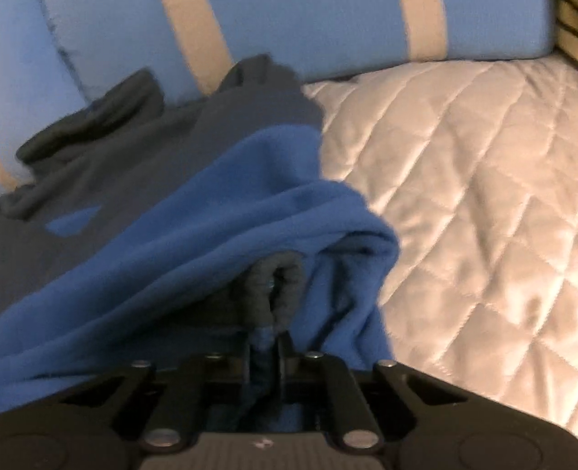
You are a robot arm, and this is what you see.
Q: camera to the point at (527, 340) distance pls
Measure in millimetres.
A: Around 156 millimetres.
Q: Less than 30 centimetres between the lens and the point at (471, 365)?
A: Yes.
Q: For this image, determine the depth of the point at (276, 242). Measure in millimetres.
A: Around 151 millimetres.
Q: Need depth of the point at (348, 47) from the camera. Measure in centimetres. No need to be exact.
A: Around 31 centimetres.
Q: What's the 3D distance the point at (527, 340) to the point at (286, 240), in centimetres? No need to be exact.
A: Around 15 centimetres.
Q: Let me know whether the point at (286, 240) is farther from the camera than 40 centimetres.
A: No.
